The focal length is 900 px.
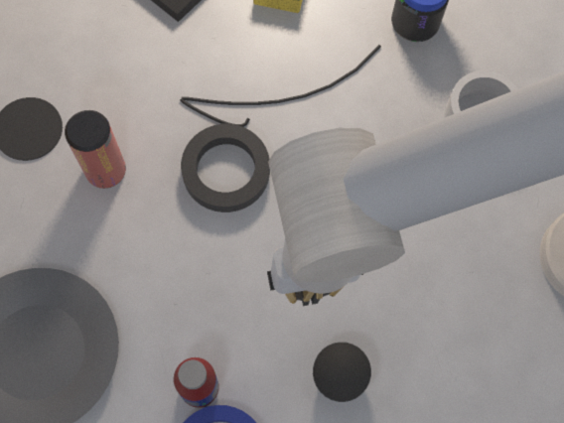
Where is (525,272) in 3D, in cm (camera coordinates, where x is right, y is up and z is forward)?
(31.3, -7.8, 115.0)

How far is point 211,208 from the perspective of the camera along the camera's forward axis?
1159mm

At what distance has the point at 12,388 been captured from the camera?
1.091 meters

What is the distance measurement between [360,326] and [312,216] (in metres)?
0.440

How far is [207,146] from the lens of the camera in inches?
46.48

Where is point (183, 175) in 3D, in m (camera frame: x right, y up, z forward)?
(-0.126, 0.046, 1.158)

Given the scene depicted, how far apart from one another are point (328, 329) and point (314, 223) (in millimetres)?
435

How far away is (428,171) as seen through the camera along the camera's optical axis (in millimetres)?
677

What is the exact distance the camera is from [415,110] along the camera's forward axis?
1219 millimetres

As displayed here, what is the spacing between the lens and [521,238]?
1.164m

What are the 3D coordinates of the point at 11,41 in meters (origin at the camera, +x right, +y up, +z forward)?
(-0.370, 0.233, 1.242)

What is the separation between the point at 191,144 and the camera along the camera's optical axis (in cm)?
117.2

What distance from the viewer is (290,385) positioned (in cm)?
110.0

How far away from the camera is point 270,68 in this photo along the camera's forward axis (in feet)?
4.054
